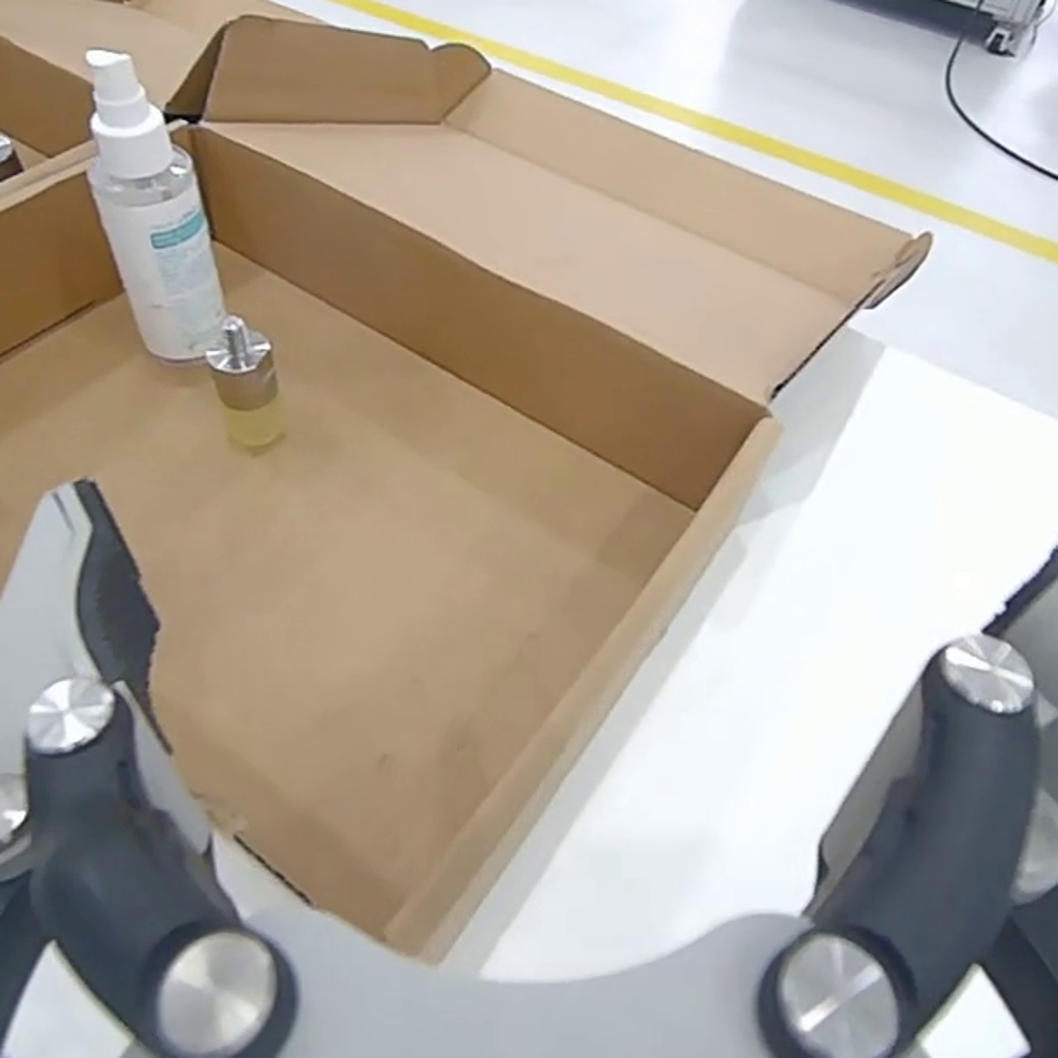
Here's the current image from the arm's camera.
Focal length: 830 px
[request] Does a 10 cm opening suffice to grasp the white spray bottle across its width? Return a boolean.
[reply] True
[request] How long is the white spray bottle please? [cm] A rough figure will do.
[reply] 14 cm.
[request] distance camera the white spray bottle
[cm] A rough figure will do.
[reply] 32 cm.
